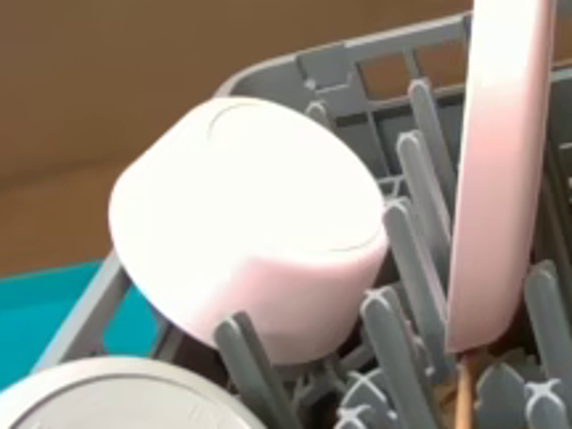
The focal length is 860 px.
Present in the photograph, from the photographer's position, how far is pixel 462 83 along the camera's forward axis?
46.6cm

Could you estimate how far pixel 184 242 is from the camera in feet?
1.102

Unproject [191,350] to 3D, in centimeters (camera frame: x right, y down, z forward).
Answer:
(-3.7, 5.5, 36.9)

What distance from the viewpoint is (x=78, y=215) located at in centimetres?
66.7

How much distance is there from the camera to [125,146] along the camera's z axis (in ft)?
2.389

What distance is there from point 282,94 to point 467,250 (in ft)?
0.849

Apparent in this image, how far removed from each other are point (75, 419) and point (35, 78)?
518 mm

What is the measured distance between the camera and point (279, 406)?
1.059ft

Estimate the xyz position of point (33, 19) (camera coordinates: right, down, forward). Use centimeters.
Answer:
(-19.3, -15.1, 67.7)

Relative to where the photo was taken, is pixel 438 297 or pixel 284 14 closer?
pixel 438 297

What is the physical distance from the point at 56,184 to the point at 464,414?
0.501 metres

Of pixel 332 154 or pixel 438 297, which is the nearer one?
pixel 438 297

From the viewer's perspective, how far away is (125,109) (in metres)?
0.707

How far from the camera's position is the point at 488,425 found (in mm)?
325

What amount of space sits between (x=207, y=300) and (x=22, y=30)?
17.06 inches

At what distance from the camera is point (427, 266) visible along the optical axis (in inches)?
13.26

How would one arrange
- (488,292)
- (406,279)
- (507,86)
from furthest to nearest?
(406,279), (488,292), (507,86)
